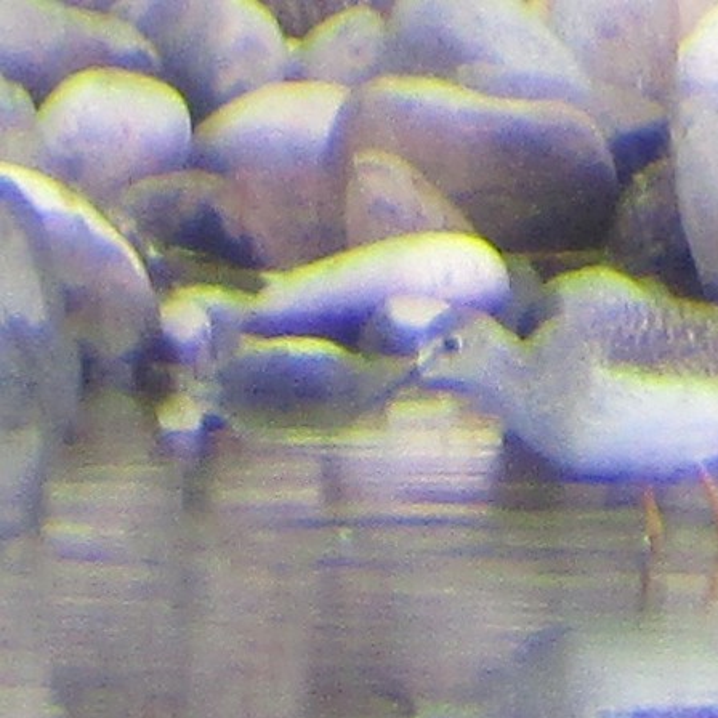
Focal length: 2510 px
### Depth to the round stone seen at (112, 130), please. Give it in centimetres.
I'd say 127.5 cm.

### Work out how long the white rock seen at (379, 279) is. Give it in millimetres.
Looks like 126 mm.

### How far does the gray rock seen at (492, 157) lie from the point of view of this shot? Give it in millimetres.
Roughly 1252 mm.

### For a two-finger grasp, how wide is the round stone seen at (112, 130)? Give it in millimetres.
Looks like 75 mm.

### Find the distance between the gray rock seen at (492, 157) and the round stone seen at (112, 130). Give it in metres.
That's roughly 0.195 m.

